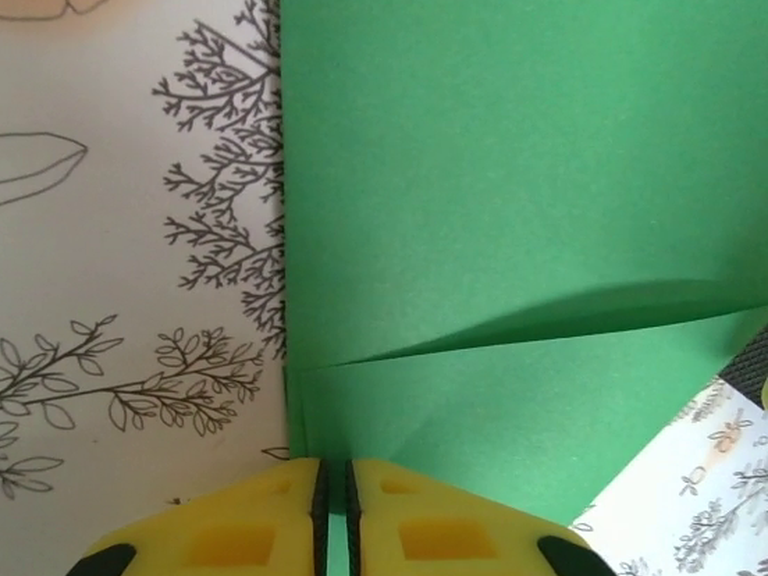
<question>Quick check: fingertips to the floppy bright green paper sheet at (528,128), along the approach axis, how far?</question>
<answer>0.024 metres</answer>
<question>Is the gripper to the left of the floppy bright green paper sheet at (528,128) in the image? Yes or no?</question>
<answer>yes</answer>
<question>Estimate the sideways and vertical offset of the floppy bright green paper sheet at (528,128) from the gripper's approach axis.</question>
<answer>0.032 metres right / 0.056 metres up</answer>
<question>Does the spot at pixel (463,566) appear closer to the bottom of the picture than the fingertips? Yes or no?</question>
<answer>yes</answer>
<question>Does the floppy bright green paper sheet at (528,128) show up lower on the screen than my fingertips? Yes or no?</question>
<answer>no</answer>
